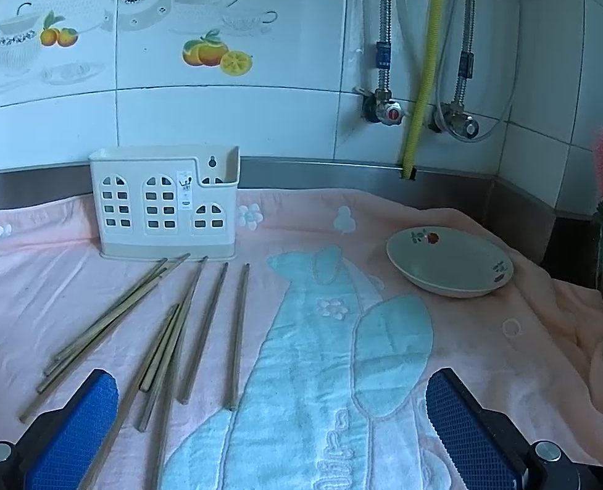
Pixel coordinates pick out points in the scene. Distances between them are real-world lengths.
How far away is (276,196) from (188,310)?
23.3 cm

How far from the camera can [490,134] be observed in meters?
0.606

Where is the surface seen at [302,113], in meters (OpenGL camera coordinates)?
(0.003, 0.196, -0.546)

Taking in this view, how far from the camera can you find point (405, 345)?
0.375 metres

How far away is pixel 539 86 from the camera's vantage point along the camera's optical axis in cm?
50.9

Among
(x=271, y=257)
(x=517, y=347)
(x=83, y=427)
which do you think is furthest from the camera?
(x=271, y=257)

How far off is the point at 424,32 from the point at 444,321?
434mm

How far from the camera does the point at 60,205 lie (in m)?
0.491

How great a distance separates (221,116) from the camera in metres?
0.526

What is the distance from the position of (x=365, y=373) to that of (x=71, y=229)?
449 mm

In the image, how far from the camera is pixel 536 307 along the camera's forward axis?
403 mm

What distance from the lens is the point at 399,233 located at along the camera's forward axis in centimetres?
56.2

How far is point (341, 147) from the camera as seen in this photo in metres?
0.579

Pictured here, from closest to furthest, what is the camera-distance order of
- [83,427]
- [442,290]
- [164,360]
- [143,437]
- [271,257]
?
[83,427], [143,437], [164,360], [442,290], [271,257]

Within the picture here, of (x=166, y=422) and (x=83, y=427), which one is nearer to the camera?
(x=83, y=427)

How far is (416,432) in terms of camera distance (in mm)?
275

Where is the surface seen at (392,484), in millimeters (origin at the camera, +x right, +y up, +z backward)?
(70, -172, -232)

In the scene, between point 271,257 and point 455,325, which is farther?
point 271,257

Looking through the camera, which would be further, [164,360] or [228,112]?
[228,112]

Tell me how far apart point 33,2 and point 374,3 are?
0.514 meters

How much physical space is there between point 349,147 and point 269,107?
14.0 cm

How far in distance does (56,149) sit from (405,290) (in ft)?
1.817

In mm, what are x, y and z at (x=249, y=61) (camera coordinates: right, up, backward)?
(-69, 264, -496)
